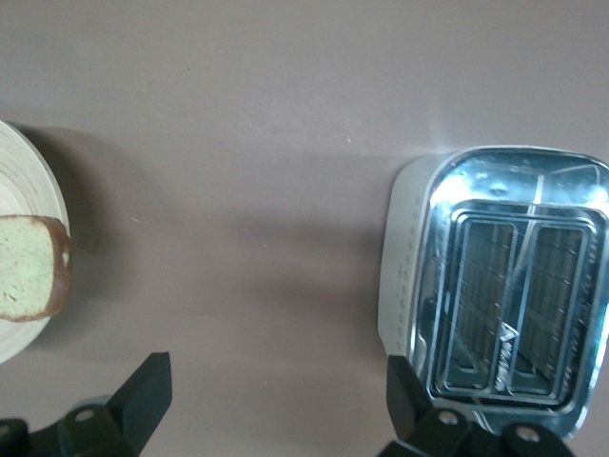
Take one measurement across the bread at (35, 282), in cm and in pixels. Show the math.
Actual span ≈ 12.5 cm
Edges: (35, 216), (35, 319)
Span in pixels = 319 - 216 = 103 px
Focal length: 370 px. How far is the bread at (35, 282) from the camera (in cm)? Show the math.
Distance from the camera = focal length * actual span / span in pixels = 370 * 12.5 / 103 = 44.9 cm
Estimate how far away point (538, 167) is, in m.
0.272
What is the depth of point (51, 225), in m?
0.432
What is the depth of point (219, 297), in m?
0.488
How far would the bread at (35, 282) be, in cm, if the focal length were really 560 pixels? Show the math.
Distance from the camera = focal length * actual span / span in pixels = 560 * 12.5 / 103 = 68.0 cm
